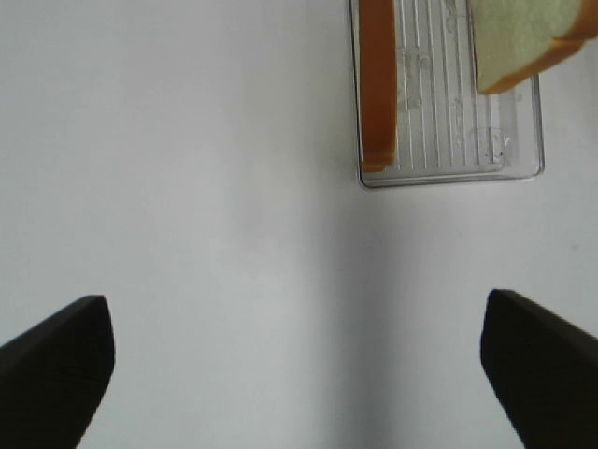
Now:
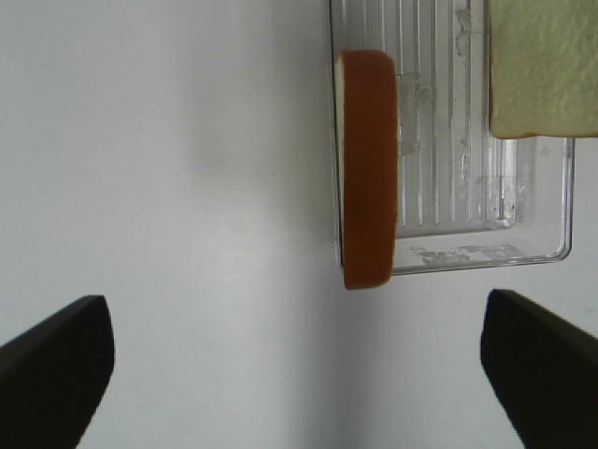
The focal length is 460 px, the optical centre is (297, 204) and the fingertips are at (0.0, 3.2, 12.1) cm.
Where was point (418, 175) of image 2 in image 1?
[421, 126]
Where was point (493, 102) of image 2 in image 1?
[478, 66]
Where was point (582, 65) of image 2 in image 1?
[530, 9]
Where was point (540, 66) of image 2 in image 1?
[505, 22]
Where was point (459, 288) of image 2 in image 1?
[459, 220]
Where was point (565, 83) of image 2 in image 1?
[521, 27]
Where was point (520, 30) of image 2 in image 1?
[490, 3]
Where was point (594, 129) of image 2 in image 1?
[542, 51]
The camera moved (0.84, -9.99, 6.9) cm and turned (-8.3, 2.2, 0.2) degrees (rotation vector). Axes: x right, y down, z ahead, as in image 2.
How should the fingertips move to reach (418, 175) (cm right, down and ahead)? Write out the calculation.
Same point in image 1: (421, 126)
Lens distortion: small
Without the rotation = (421, 126) rotated by (8.3, -2.2, -0.2) degrees = (406, 56)
Shift in y = 56 − 175 = -119 px
Pixels from centre = 56 − 204 = -148 px
Depth = (focal length × move down − pixels from centre × move ahead) / shift = (460 × (-9.99) − (-148) × 6.9) / (-119) = (-4595.4 − (-1021.2)) / (-119) = -3574.2 / (-119) = 30.0 cm
Right of the camera = (x − centre x) × depth / focal length = (418 − 297) × 30.0 / 460 = 7.9 cm
Down from the camera = (y − centre y) × depth / focal length = (175 − 204) × 30.0 / 460 = -1.9 cm
From the fingertips = (right, down, depth) − fingertips = (7.9, -1.9, 30.0) − (0.0, 3.2, 12.1) = (7.9, -5.1, 17.9) cm
Between the fingers? no
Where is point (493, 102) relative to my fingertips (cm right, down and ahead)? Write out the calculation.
Same point in image 1: (478, 66)
Lens distortion: small
Without the rotation = (478, 66) rotated by (8.3, -2.2, -0.2) degrees = (467, -8)
Shift in y = -8 − 102 = -110 px
Pixels from centre = -8 − 204 = -212 px
Depth = (focal length × move down − pixels from centre × move ahead) / shift = (460 × (-9.99) − (-212) × 6.9) / (-110) = (-4595.4 − (-1462.8)) / (-110) = -3132.6 / (-110) = 28.5 cm
Right of the camera = (x − centre x) × depth / focal length = (493 − 297) × 28.5 / 460 = 12.1 cm
Down from the camera = (y − centre y) × depth / focal length = (102 − 204) × 28.5 / 460 = -6.3 cm
From the fingertips = (right, down, depth) − fingertips = (12.1, -6.3, 28.5) − (0.0, 3.2, 12.1) = (12.1, -9.5, 16.4) cm
Between the fingers? no
